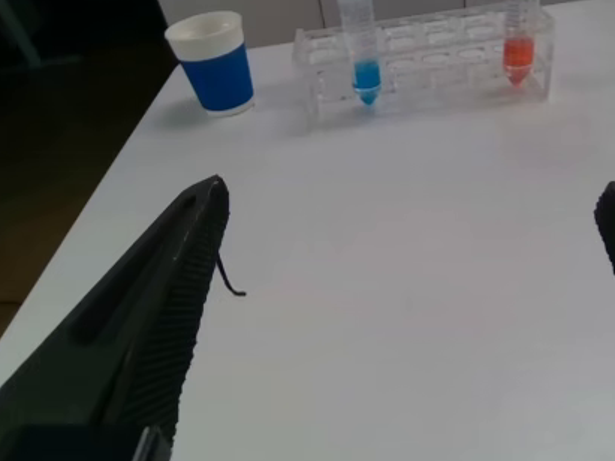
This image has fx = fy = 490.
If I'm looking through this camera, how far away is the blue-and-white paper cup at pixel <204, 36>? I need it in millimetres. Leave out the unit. 460
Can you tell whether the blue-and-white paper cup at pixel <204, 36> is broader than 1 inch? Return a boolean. true
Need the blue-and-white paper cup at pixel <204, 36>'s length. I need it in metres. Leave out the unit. 0.11
